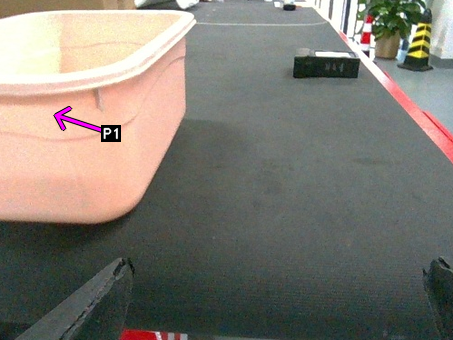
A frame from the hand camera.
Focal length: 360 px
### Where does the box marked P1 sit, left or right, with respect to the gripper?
left

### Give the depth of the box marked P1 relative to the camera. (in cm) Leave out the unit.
25.2

